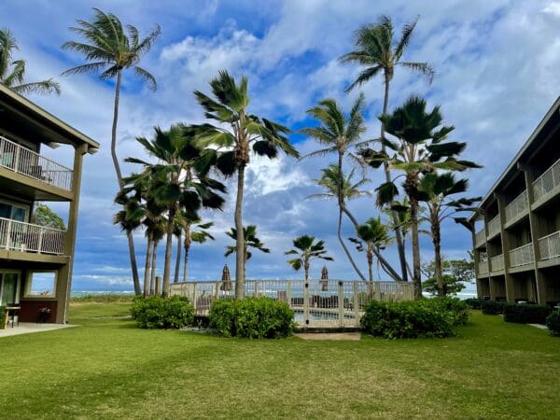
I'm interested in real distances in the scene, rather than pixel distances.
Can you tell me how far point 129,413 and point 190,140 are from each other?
12.9m

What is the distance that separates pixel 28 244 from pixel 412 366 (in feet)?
50.4

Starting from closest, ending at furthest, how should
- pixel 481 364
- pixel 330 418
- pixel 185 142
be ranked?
pixel 330 418 → pixel 481 364 → pixel 185 142

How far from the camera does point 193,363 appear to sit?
836cm

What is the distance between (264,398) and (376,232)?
27867mm

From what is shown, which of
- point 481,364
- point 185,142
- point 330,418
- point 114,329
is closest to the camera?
point 330,418

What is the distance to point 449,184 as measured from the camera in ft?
55.1

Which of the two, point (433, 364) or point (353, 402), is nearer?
point (353, 402)

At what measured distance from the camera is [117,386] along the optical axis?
639 cm

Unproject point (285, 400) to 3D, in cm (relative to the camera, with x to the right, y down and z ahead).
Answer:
(7, 260, 576)

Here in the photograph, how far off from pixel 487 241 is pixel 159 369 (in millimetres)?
26933

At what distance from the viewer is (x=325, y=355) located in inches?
373

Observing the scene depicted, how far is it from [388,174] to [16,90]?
81.0 feet

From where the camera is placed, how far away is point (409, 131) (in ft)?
52.3

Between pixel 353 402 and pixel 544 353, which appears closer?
pixel 353 402

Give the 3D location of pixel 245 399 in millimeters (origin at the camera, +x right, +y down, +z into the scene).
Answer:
(-483, 2609, 5832)

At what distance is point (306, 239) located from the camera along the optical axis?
3638 centimetres

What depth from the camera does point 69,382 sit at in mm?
6609

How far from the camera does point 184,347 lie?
1048 cm

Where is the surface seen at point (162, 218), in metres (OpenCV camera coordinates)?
(-7.35, 0.56, 26.50)

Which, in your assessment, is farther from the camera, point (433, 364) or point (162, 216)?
point (162, 216)

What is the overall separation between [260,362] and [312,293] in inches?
238

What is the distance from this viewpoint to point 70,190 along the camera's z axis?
19.0 m
